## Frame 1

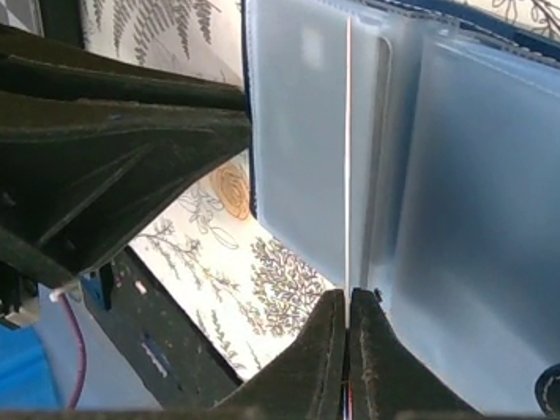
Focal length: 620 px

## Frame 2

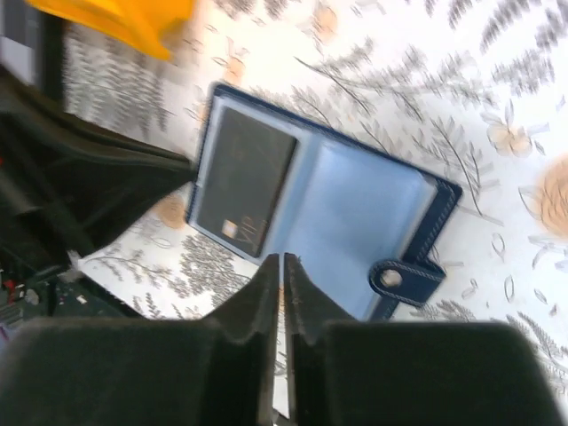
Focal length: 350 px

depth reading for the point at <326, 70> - 19.0 cm
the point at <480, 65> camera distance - 15.9 cm
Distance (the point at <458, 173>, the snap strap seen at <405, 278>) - 5.9 cm
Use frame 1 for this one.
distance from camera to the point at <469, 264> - 14.9 cm
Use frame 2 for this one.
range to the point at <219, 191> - 22.8 cm
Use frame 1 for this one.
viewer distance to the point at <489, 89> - 12.9 cm
